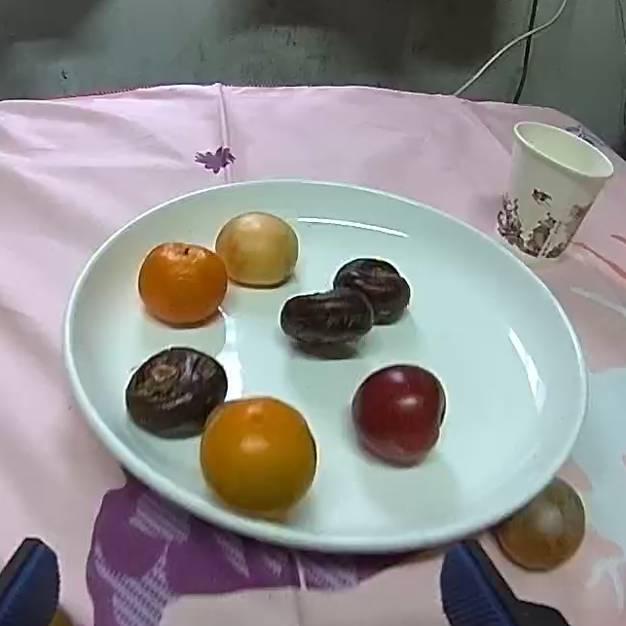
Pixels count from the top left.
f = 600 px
(1) A time-of-flight sensor at the camera times light round trips. Which gives the longer round trip: the dark fruit at pixel (325, 321) or the large orange at pixel (259, 455)?
Solution: the dark fruit
(2) A robot ignoring depth compares the image sizes of the large orange at pixel (259, 455) and the paper cup at pixel (553, 192). Would it underestimate or overestimate the true size of the paper cup at pixel (553, 192) relative to the large orange at pixel (259, 455)?
Solution: underestimate
(3) Moving sideways at a steady speed, the paper cup at pixel (553, 192) would exit the picture slowest by heading which way, right or left?
Solution: left
(4) Turned upside down by a half turn, would the image show the white plate at pixel (541, 313) in its left half?
Solution: yes
(5) Of the large orange at pixel (259, 455) or the paper cup at pixel (553, 192), which one would someone be wrong to call the one on the left in this photo?
Solution: the paper cup
(6) If a printer prints this photo starting from its bottom edge, which of the dark fruit at pixel (325, 321) or the paper cup at pixel (553, 192) gets printed first?
Solution: the dark fruit
